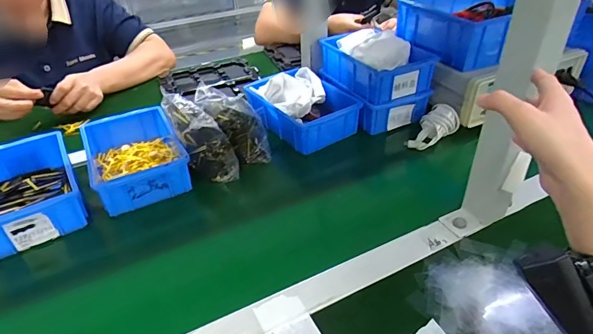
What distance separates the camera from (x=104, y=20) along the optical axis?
1031mm

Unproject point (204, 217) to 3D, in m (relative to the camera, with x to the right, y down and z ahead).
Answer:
(-0.161, 0.089, 0.705)

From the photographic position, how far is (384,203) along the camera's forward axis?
877 mm

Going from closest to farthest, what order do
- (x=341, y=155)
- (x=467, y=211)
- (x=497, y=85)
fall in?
1. (x=497, y=85)
2. (x=467, y=211)
3. (x=341, y=155)

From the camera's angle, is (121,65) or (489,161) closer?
(489,161)

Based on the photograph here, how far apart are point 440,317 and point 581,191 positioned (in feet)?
0.670

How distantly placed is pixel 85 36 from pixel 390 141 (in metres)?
0.807

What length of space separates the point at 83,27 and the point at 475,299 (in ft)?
3.454

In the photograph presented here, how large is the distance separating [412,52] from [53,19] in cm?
84.7

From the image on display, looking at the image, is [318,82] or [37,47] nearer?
[318,82]

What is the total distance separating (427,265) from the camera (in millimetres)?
490

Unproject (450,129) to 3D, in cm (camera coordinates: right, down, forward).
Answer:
(28.0, -6.8, 73.2)

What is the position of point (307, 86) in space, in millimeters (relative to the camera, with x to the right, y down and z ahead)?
(22, -157, 787)

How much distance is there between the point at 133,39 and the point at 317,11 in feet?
1.821

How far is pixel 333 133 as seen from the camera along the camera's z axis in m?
0.693

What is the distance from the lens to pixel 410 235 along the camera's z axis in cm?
53.0

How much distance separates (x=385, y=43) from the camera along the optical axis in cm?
78.5

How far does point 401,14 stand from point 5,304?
2.683ft

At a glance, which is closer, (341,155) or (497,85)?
(497,85)

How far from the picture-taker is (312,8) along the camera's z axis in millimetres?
770

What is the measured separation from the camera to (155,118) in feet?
2.429

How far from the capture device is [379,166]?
0.836 meters

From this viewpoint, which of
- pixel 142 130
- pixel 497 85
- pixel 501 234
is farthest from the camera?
pixel 142 130
